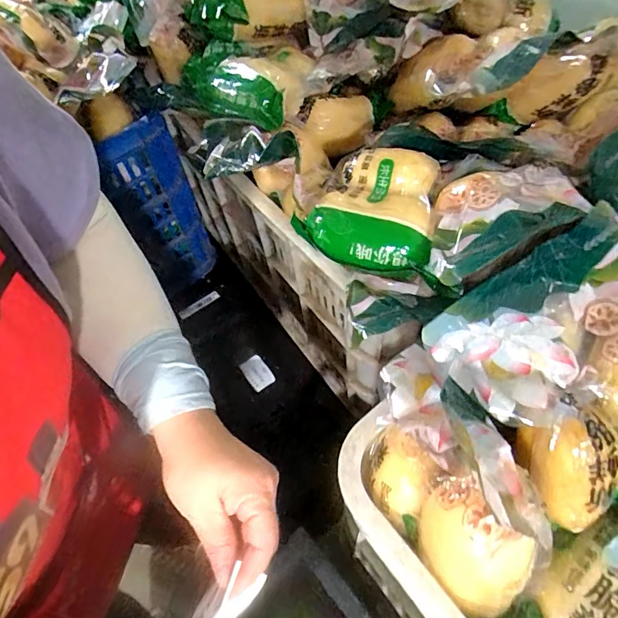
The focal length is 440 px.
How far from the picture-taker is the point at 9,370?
206mm

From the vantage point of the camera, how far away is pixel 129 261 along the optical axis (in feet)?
1.179

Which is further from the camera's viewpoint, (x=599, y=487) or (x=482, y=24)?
(x=482, y=24)

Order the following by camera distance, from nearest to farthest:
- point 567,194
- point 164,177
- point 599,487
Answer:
point 599,487, point 567,194, point 164,177

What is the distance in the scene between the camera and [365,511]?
299 millimetres

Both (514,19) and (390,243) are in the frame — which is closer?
(390,243)

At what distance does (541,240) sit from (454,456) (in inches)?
6.56

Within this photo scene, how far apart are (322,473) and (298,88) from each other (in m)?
0.528

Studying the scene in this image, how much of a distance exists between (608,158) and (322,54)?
33.8cm

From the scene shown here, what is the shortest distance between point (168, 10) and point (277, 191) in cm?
30.1

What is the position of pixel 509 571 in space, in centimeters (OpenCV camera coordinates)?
(11.8, 15.4, 25.7)

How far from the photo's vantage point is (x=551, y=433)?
0.287 m

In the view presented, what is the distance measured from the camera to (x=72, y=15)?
662mm

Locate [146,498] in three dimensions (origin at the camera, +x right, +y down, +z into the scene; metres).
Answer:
(-0.251, 0.293, 0.677)

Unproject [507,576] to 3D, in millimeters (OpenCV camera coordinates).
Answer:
(117, 158, 258)

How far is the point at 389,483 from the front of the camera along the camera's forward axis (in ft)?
0.986

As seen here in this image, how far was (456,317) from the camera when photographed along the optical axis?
0.302 meters

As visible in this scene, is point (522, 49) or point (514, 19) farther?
point (514, 19)

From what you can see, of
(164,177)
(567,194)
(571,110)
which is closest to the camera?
(567,194)

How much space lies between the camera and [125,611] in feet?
2.624

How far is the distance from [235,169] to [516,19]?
0.368 metres

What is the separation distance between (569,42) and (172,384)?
1.627ft

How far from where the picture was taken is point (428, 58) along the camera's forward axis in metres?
0.489
